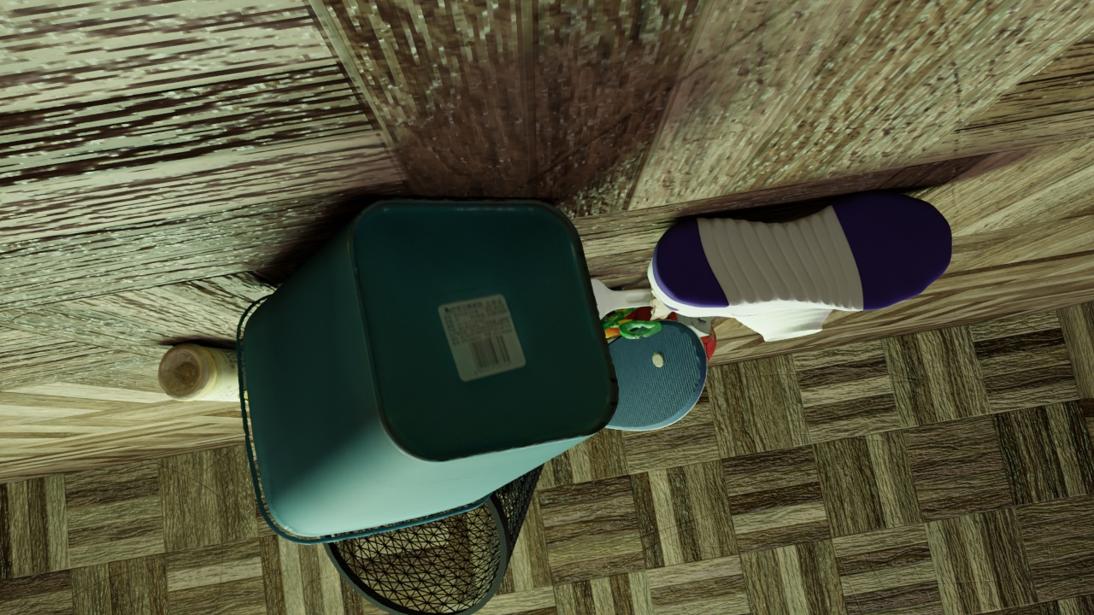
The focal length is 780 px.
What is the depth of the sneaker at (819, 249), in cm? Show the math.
Opposite edges: (652, 260), (951, 249)
True span across the line of sight ≈ 24.8 cm
Span in pixels = √((951 − 652)² + (260 − 249)²) = 299 px
Distance from the camera = focal length × true span / span in pixels = 780 × 24.8 / 299 = 64.7 cm
